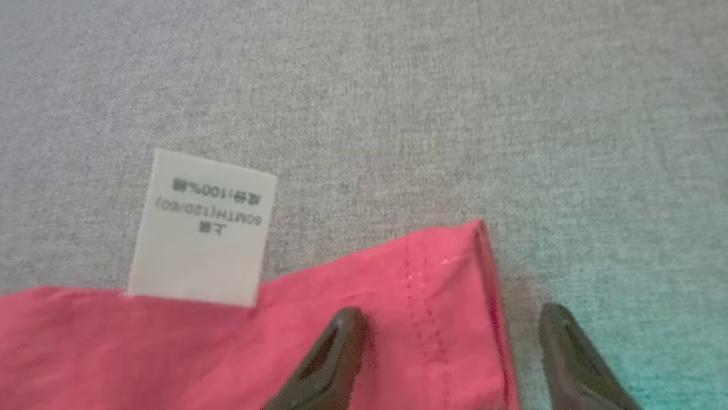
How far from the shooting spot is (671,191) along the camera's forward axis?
0.320ft

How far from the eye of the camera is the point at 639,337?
0.08 meters

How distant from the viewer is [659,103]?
0.360ft

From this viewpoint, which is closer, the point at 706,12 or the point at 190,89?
the point at 706,12

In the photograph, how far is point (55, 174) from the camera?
6.35 inches

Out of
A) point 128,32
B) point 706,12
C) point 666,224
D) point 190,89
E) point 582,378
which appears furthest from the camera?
point 128,32

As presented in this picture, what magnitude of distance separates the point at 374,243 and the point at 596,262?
0.178ft

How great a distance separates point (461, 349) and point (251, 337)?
0.165ft

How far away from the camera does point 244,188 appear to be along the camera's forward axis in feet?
0.35

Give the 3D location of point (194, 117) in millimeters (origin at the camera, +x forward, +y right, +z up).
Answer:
(155, -52, 26)

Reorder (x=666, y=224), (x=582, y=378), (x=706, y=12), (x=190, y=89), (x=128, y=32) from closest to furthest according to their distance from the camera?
1. (x=582, y=378)
2. (x=666, y=224)
3. (x=706, y=12)
4. (x=190, y=89)
5. (x=128, y=32)

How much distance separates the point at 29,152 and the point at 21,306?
88mm

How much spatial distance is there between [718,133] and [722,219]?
0.96 inches

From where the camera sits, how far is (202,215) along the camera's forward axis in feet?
0.34

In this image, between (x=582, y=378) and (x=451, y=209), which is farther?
(x=451, y=209)

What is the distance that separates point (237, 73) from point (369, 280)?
0.299ft

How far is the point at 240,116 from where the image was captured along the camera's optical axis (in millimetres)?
149

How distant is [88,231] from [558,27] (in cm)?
15.0

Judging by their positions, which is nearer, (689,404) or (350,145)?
(689,404)

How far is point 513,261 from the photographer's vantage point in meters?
0.10

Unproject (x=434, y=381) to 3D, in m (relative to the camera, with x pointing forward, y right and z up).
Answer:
(0.086, 0.014, -0.036)

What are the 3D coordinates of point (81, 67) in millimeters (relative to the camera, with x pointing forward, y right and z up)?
(189, -102, 49)

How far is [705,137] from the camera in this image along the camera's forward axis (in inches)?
4.00
